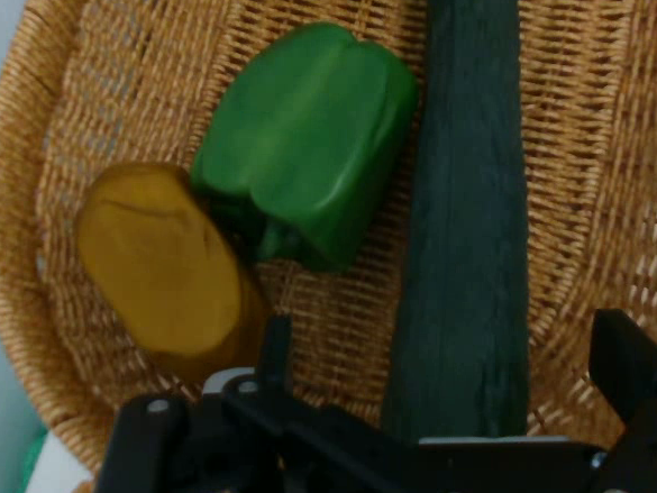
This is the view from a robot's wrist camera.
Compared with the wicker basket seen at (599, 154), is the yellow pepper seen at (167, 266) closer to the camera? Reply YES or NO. YES
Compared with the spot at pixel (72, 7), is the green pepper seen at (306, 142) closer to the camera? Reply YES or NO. YES
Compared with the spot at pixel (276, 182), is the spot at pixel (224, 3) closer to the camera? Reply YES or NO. NO
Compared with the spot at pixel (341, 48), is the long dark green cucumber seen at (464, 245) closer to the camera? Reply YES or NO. YES
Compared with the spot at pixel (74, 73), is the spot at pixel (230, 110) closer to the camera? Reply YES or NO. YES
